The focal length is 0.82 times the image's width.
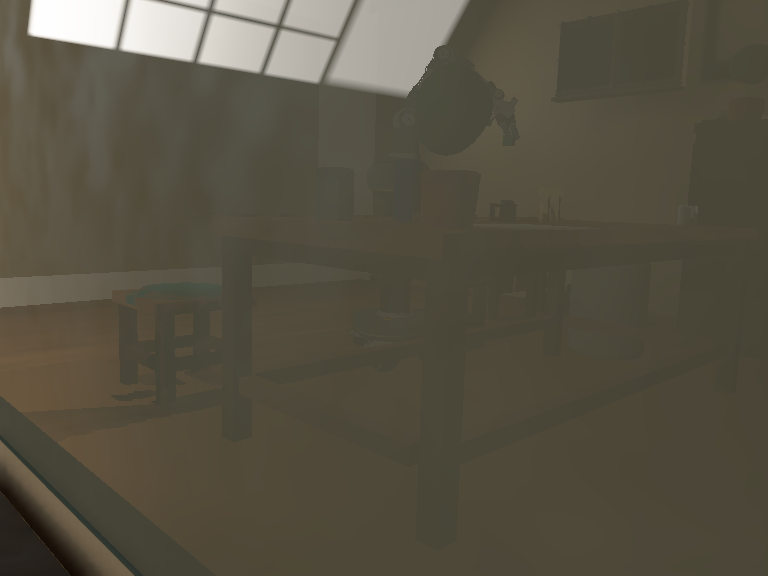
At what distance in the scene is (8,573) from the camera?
418 mm

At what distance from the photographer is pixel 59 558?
50.0 cm

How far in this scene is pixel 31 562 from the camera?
0.431 meters

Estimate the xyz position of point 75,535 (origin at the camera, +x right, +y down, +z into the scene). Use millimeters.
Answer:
(-223, 179, 469)

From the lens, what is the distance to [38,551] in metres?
0.445

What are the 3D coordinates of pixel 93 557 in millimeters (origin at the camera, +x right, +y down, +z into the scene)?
(-200, 185, 445)

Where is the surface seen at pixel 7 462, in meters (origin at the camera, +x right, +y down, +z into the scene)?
(-0.343, 0.159, 0.590)

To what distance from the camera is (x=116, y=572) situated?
1.367 ft

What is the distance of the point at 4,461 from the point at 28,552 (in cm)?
18.9

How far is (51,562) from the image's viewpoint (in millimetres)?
432

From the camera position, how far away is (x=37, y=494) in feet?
1.739

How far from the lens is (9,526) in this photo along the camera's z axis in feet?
1.564

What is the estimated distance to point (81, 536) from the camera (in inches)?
18.12
